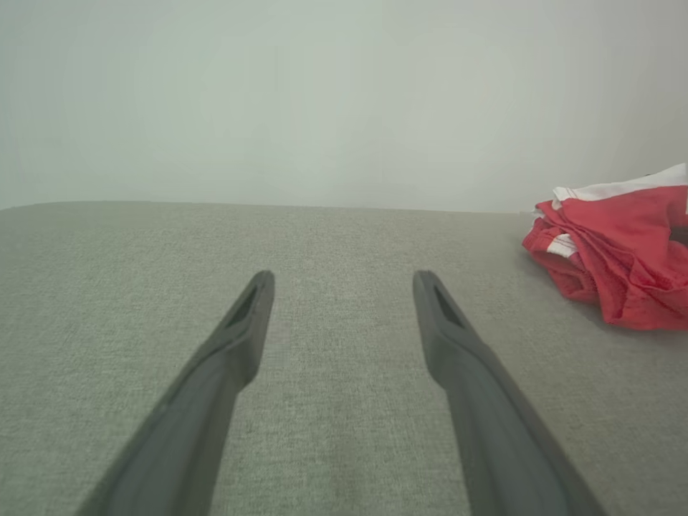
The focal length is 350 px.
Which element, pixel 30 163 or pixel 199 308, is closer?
pixel 199 308

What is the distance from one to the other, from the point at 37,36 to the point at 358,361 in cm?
56.1

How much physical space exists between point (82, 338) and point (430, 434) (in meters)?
0.21

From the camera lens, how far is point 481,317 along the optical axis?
248 millimetres

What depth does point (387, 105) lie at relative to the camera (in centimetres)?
51.1

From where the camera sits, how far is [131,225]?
328 millimetres

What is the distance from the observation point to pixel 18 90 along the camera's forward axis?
433 mm

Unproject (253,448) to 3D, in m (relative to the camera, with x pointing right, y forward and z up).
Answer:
(-0.042, 0.163, -0.089)

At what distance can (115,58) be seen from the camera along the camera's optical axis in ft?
1.42

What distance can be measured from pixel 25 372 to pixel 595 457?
1.000ft

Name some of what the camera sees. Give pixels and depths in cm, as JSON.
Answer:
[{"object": "garment", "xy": [637, 251], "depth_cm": 24.7}, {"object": "pale wall", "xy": [307, 94], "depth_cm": 48.8}]

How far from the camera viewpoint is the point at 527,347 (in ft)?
0.76

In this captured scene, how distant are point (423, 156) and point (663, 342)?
396mm

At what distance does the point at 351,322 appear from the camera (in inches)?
9.10

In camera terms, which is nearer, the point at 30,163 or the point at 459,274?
the point at 459,274

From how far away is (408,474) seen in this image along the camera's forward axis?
0.16 m

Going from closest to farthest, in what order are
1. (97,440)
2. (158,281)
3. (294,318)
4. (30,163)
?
(97,440) → (294,318) → (158,281) → (30,163)

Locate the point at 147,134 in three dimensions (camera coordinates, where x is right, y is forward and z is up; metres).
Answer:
(-0.281, 0.486, 0.177)
